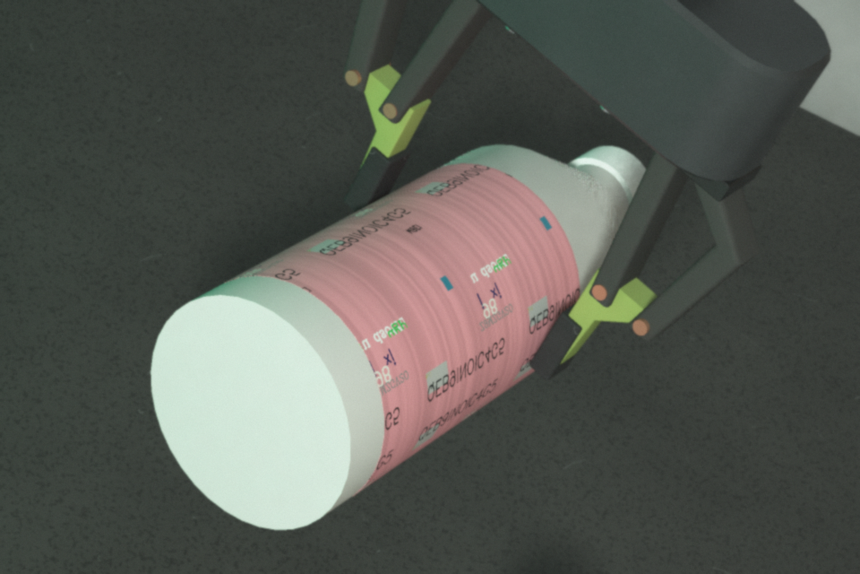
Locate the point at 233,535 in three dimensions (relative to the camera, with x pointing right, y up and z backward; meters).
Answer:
(-0.064, -0.081, -0.791)

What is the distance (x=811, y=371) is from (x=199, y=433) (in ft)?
1.21

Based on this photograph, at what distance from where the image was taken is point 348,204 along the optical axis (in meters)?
0.71

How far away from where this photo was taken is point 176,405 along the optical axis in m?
0.65

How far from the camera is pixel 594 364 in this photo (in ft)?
3.00

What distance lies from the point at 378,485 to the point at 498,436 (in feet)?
0.19

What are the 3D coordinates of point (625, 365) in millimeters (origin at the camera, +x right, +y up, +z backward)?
(74, -30, -919)

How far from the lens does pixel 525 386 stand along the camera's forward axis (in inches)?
35.08

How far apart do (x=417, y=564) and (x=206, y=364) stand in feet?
0.63

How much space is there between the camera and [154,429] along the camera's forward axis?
81.2 cm

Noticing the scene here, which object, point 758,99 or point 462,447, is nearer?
point 758,99

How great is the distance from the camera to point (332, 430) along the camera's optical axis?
62.3 centimetres

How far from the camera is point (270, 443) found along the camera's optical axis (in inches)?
25.08

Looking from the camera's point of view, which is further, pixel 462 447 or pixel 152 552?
pixel 462 447

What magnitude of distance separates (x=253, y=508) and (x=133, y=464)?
15.7 cm

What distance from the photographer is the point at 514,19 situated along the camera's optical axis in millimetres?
638

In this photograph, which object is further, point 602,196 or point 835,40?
point 835,40

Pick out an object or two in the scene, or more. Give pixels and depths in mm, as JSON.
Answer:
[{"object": "bottle", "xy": [382, 329], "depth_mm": 635}]
